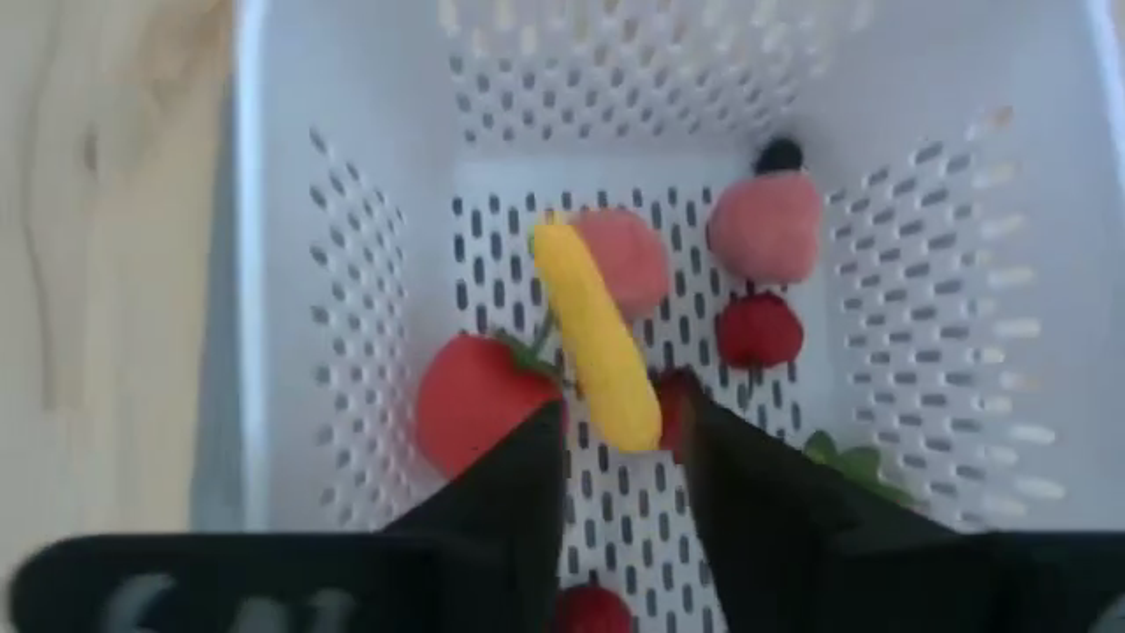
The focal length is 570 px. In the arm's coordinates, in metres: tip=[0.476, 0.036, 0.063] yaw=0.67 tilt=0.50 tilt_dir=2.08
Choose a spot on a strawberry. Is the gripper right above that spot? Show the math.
Strawberry: at (482, 392)
Spot straight below the gripper: (599, 417)
Error right in the picture ≈ -0.028 m
Error up in the picture ≈ 0.006 m
Picture right, in the arm's axes = (cos(yaw), sin(yaw)) = (cos(0.67), sin(0.67)) = (0.784, 0.621)
Picture up, in the arm's axes = (-sin(yaw), cos(yaw)) = (-0.621, 0.784)
Move = error right · picture right + error up · picture up = -0.028 · (0.784, 0.621) + 0.006 · (-0.621, 0.784) = (-0.026, -0.013) m
Goal = tip + move = (0.476, 0.036) + (-0.026, -0.013) = (0.450, 0.023) m
Distance to move = √((-0.026)² + (-0.013)²) = 0.029 m
Lined up (within 0.02 m)? 0.029 ≥ 0.02, so no
